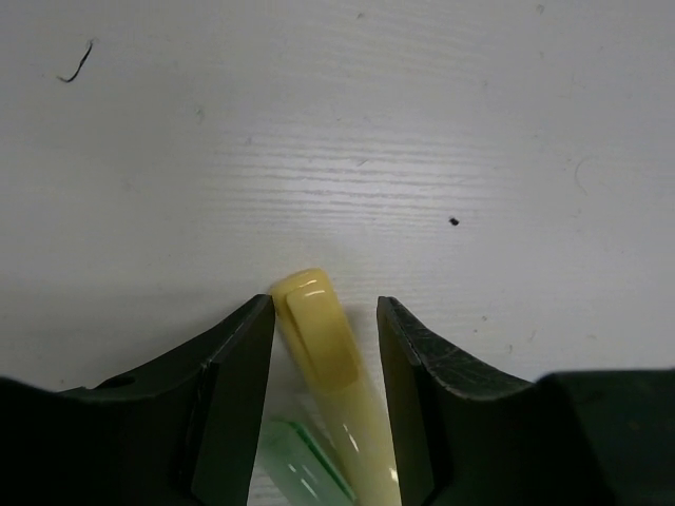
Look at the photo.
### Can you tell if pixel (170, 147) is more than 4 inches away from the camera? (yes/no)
yes

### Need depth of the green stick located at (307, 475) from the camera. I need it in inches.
6.3 inches

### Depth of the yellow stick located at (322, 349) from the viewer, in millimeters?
157 millimeters

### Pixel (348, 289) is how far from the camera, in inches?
6.6 inches

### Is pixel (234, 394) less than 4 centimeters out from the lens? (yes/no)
no

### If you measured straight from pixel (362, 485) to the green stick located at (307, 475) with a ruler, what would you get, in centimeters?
2.3 centimeters

